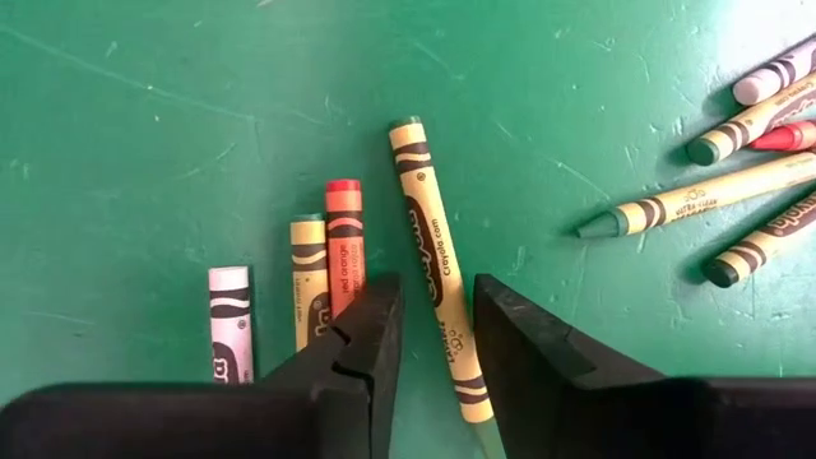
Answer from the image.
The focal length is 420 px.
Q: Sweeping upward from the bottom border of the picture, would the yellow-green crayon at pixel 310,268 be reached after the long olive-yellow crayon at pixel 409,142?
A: no
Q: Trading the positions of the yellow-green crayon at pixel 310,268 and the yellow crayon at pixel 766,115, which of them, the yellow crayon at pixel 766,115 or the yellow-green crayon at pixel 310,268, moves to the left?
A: the yellow crayon
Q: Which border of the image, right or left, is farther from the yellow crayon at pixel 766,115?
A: left
